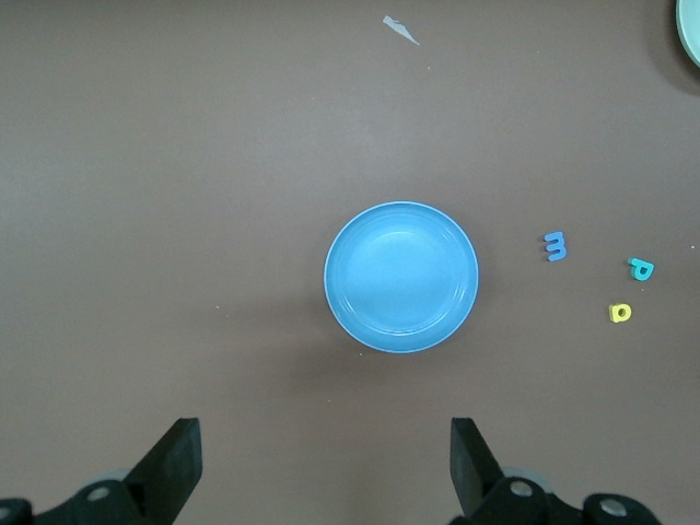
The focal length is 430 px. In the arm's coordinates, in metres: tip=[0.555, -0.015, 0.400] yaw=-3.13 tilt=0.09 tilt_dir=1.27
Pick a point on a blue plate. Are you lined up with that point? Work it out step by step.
Blue plate: at (401, 267)
Spot straight below the gripper: (353, 263)
Offset right in the picture ~ 0.064 m
Offset up in the picture ~ -0.007 m
Picture right, in the arm's axes = (cos(yaw), sin(yaw)) = (cos(-3.13), sin(-3.13)) = (-1.000, -0.012)
Picture up, in the arm's axes = (-sin(yaw), cos(yaw)) = (0.012, -1.000)
Move = offset right * picture right + offset up * picture up = 0.064 * (-1.000, -0.012) + (-0.007) * (0.012, -1.000) = (-0.064, 0.006) m
Target = tip + move = (0.555, -0.015) + (-0.064, 0.006) = (0.491, -0.009) m
Distance to move = sqrt((-0.064)**2 + 0.006**2) = 0.064 m
Lined up (within 0.02 m)? 0.064 >= 0.02, so no
